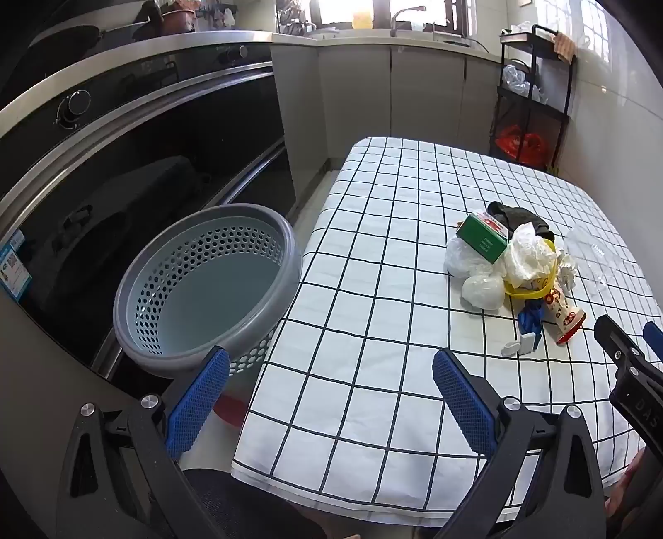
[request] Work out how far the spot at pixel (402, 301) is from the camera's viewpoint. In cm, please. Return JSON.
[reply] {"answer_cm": 24.7}
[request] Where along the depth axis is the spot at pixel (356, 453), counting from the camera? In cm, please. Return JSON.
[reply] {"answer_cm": 15.3}
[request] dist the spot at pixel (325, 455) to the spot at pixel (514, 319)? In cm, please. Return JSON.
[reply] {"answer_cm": 22.6}
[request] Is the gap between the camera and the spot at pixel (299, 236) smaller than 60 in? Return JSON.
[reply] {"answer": true}
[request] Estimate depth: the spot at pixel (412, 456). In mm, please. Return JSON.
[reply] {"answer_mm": 146}
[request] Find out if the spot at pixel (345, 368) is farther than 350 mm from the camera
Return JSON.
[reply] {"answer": false}
